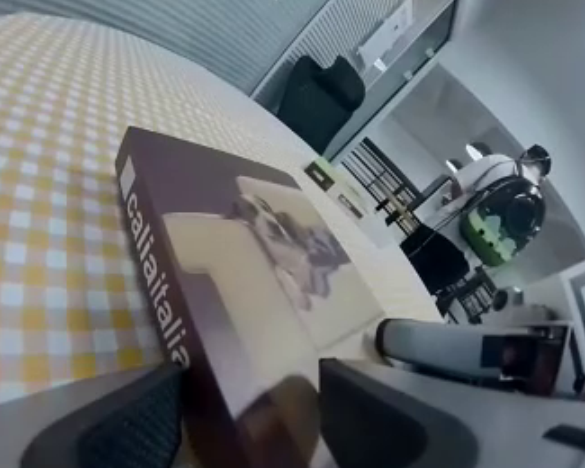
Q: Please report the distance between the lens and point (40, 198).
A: 0.109 meters
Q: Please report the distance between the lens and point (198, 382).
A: 0.084 meters
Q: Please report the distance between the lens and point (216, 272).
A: 0.111 meters
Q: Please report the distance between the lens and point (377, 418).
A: 0.066 meters
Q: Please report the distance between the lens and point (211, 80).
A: 0.611 meters
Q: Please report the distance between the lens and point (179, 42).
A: 0.656 meters
